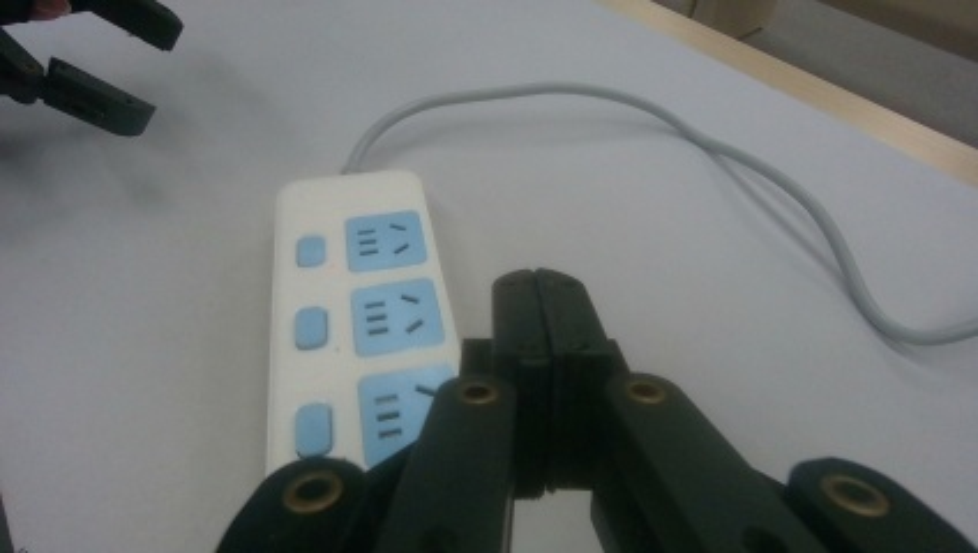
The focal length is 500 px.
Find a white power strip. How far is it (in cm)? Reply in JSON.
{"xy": [365, 339], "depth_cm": 19.3}
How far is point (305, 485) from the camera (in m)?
0.058
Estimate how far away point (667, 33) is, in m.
0.457
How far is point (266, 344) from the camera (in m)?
0.222
